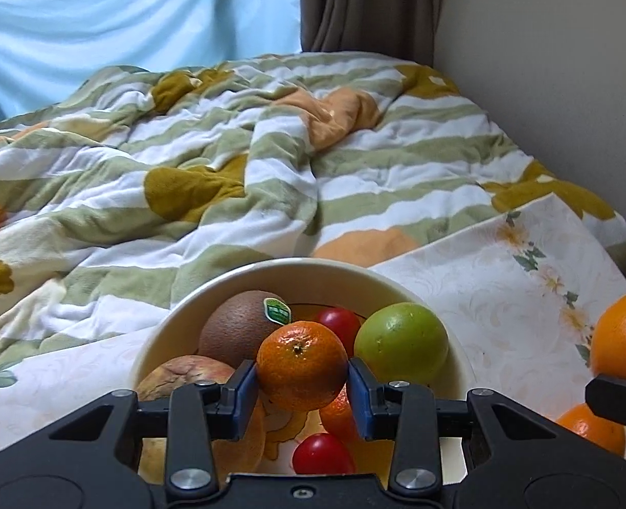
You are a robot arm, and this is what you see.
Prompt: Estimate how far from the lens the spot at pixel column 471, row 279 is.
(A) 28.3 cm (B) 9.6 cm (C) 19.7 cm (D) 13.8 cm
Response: A

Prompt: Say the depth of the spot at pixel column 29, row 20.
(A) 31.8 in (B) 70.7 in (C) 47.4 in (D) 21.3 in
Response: A

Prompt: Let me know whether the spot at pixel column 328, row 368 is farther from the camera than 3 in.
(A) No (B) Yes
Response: B

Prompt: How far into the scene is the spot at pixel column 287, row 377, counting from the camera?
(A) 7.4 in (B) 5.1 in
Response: B

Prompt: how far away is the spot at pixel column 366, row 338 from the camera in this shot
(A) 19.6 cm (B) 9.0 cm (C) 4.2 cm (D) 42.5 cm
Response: A

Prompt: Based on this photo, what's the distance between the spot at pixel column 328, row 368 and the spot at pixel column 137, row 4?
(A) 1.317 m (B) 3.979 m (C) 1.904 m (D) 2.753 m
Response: A

